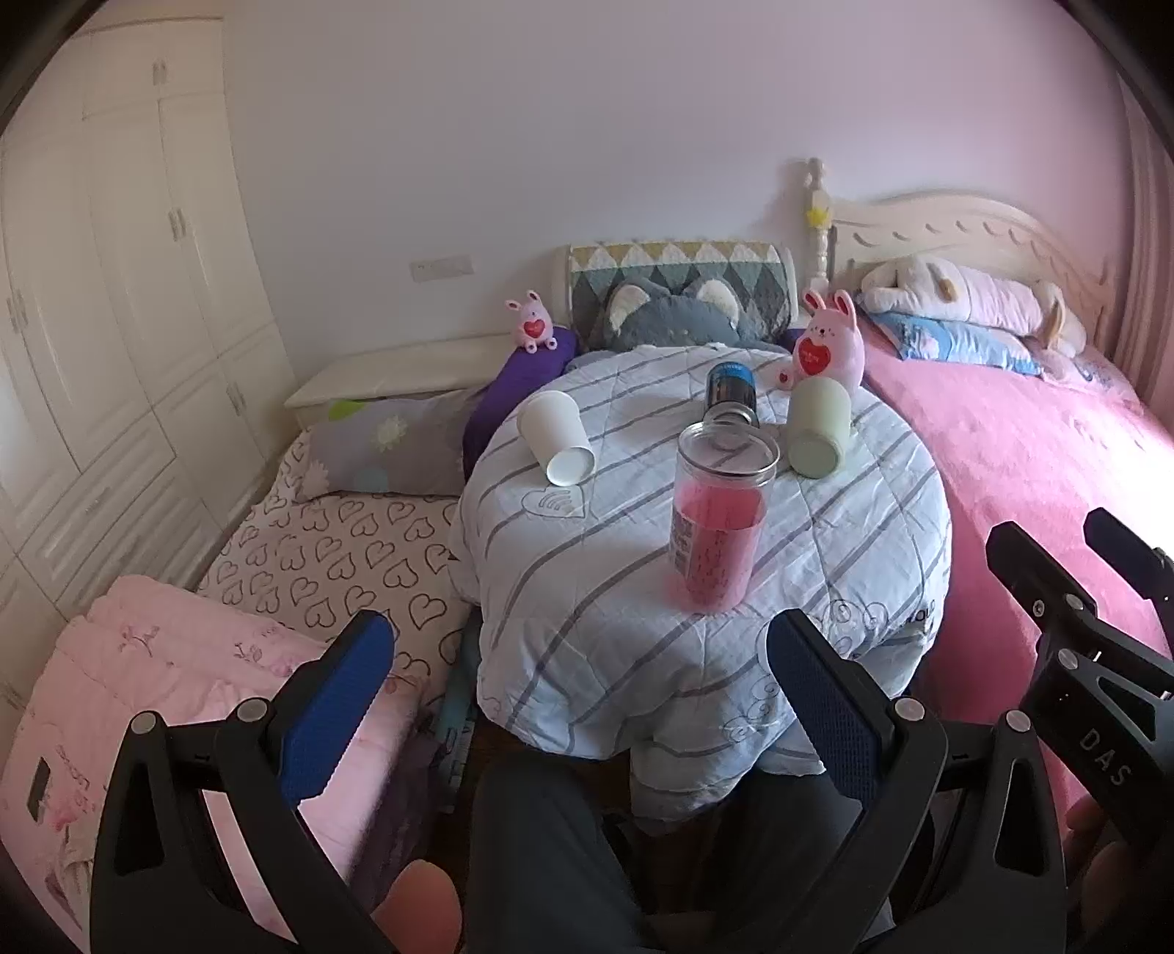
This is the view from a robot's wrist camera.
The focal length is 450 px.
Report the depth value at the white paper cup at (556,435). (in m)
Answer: 0.457
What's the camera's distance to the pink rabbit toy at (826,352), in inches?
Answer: 20.9
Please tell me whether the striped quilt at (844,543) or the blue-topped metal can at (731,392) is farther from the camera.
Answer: blue-topped metal can
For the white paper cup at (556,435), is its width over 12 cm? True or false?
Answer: False.
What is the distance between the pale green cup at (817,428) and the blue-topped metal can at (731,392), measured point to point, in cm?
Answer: 10.9
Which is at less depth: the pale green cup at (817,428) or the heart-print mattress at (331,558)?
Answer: pale green cup
